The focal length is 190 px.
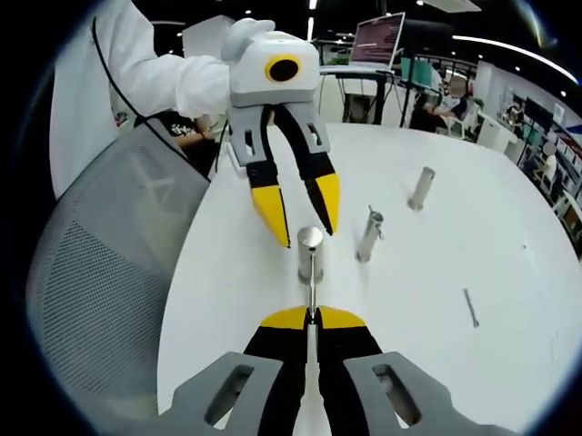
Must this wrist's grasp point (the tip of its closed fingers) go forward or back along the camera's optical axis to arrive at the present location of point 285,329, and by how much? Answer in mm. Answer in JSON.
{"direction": "back", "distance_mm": 45}

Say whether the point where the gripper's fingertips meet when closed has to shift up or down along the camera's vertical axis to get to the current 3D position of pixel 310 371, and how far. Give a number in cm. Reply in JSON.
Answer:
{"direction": "down", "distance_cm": 6.3}

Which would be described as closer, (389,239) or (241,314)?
(241,314)

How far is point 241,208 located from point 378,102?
0.745 metres

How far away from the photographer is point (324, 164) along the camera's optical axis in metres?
0.156

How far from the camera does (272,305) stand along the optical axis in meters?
0.171

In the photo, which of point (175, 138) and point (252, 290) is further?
point (175, 138)

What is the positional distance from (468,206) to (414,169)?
0.135 m

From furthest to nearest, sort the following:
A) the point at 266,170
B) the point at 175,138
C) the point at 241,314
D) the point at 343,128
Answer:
the point at 175,138 → the point at 343,128 → the point at 241,314 → the point at 266,170

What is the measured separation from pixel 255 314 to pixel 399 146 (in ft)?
1.510

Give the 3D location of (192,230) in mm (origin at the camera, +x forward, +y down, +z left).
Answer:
(240, 11, 156)

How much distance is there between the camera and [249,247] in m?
0.219

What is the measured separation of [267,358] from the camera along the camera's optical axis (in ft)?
0.188

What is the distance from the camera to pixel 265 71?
109mm

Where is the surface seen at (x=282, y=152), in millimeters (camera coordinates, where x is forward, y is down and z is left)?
(379, -146, 44)

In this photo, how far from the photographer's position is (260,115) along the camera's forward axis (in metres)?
0.147

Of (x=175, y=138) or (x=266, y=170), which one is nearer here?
(x=266, y=170)

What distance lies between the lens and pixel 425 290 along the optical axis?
0.170 meters

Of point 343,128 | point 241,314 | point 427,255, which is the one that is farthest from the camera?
point 343,128

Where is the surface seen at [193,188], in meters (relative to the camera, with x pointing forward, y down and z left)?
(0.286, -0.058, 0.187)

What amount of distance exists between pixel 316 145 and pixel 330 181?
1.36 inches

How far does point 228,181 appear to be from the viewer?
0.316 meters

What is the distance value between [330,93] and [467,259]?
106.7 cm

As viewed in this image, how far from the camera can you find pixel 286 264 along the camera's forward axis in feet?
0.664

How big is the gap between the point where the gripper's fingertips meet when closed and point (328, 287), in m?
0.061

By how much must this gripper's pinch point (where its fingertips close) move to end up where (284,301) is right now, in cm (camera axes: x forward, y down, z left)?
(4.9, 1.4, 2.3)

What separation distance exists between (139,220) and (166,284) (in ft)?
0.321
